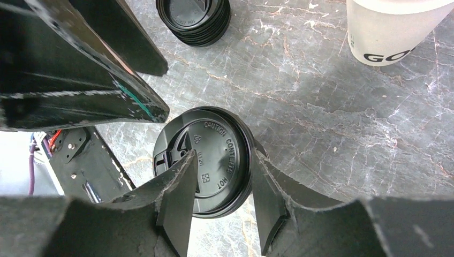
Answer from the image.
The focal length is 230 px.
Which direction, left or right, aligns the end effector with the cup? Right
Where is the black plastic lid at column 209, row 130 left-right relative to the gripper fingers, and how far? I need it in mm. 11 millimetres to the left
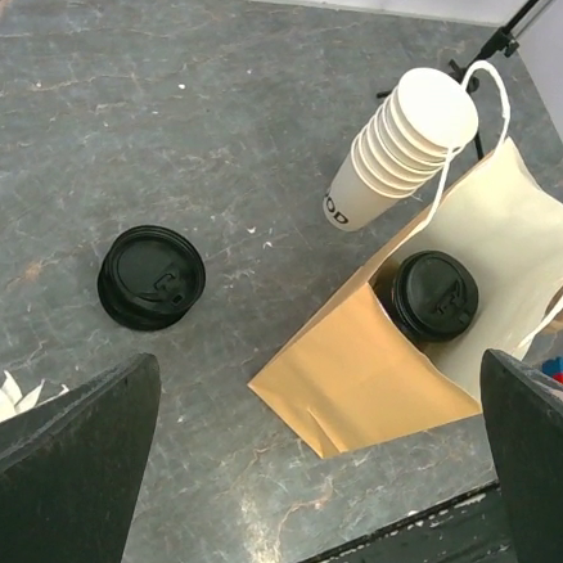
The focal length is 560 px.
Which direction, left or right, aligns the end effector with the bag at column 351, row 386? Right
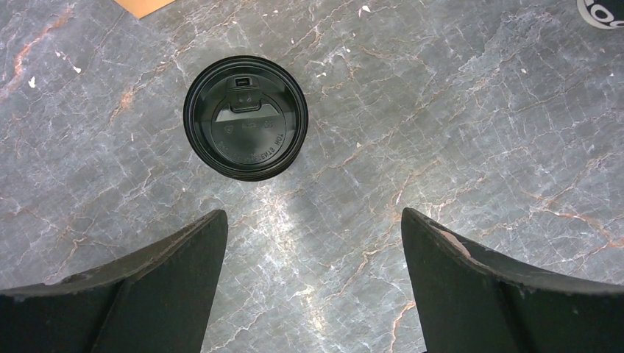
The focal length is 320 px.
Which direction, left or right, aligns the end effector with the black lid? Left
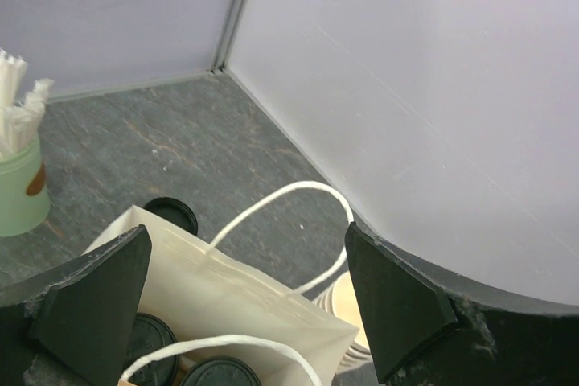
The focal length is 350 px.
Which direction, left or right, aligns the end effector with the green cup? Left
